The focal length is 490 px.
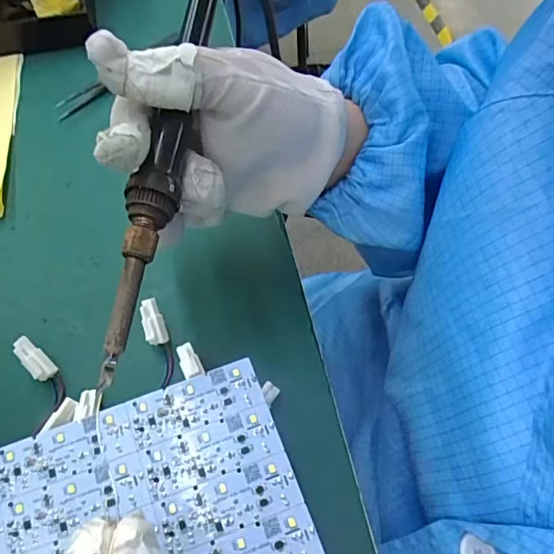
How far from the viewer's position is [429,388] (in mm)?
244

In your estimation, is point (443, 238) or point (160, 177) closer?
point (160, 177)

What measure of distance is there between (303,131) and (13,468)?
20.5 centimetres

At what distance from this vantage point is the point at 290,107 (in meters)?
0.22

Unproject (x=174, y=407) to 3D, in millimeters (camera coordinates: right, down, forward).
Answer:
(-50, 63, 229)

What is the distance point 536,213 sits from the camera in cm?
20.7

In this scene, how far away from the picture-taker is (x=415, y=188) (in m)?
0.24

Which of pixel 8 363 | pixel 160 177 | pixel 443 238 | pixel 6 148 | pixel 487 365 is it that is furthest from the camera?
pixel 6 148

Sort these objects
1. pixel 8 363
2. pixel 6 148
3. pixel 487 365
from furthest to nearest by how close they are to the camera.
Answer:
pixel 6 148 → pixel 8 363 → pixel 487 365

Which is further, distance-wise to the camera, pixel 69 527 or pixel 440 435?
pixel 440 435

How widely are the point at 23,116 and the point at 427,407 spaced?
35.1cm

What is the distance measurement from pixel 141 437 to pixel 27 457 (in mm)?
53

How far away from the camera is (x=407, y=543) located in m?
0.25

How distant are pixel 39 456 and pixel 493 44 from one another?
1.227 feet

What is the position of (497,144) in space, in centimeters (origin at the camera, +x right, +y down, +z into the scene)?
(9.3, -5.5, 21.6)

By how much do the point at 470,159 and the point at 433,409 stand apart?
119 mm

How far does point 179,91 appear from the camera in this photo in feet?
0.64

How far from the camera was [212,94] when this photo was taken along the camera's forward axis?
20.1 centimetres

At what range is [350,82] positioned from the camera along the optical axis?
25.7 cm

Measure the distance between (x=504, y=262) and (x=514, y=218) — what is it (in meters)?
0.02

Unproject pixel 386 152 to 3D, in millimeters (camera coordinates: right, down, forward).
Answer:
(52, -59, 241)

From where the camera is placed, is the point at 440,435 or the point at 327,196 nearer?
the point at 440,435

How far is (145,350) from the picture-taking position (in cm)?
26.8
